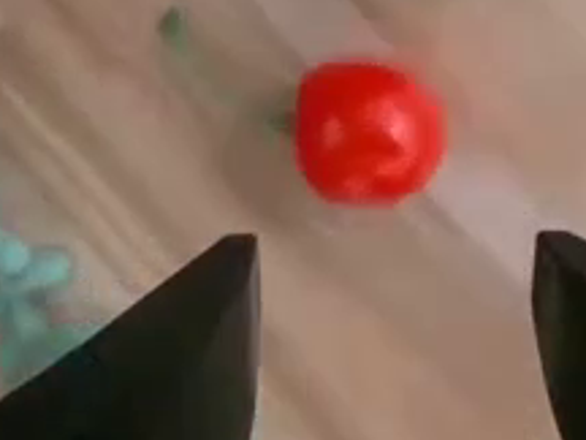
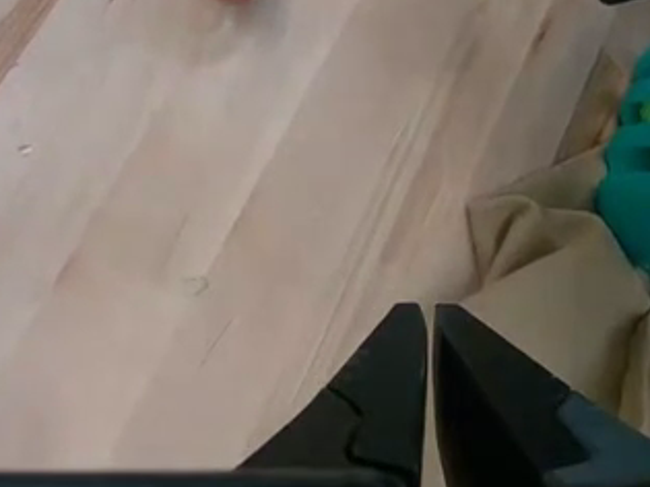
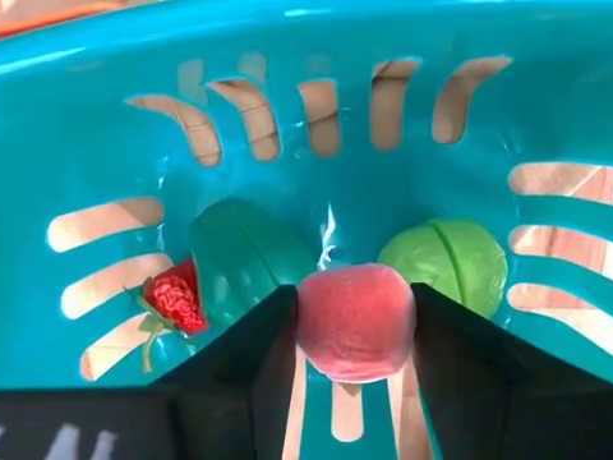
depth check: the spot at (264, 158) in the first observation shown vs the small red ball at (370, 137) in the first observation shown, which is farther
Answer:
My answer is the spot at (264, 158) in the first observation shown.
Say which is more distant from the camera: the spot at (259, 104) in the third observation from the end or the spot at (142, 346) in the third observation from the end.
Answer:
The farther one is the spot at (259, 104) in the third observation from the end.
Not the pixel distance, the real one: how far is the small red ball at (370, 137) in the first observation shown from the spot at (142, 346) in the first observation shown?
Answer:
I get 73 mm.
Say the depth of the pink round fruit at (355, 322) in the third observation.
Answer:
The pink round fruit at (355, 322) in the third observation sits about 91 mm away.
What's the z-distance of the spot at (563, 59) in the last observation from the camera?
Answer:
Its depth is about 109 mm.
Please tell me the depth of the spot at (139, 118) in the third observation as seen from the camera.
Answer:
Looks like 152 mm.
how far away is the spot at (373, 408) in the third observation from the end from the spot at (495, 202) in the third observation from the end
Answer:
Estimated: 51 mm.
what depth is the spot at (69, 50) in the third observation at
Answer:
Maybe 83 mm.
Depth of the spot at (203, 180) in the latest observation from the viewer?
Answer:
That's 185 mm.
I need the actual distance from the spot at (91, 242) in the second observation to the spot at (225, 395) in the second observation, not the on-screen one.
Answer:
Around 74 mm.
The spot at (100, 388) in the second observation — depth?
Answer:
It's about 229 mm away.
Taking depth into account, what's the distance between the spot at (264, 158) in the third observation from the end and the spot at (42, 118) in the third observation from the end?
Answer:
Just about 44 mm.
